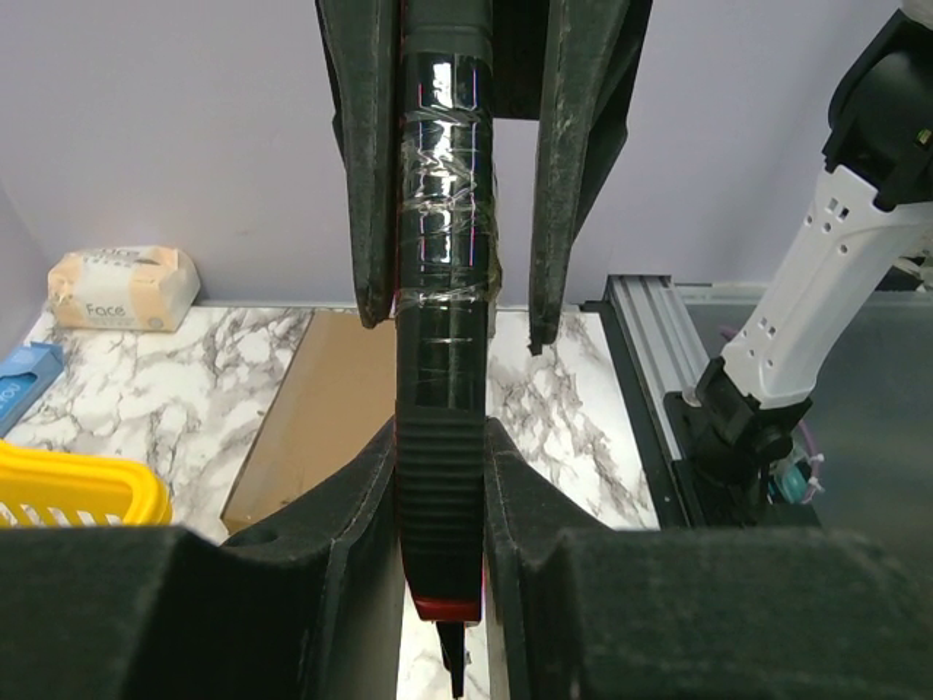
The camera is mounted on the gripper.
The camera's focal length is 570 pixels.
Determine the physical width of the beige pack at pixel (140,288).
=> 0.096 m
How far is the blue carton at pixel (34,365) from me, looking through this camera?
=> 0.605 m
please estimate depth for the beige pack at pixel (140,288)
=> 0.650 m
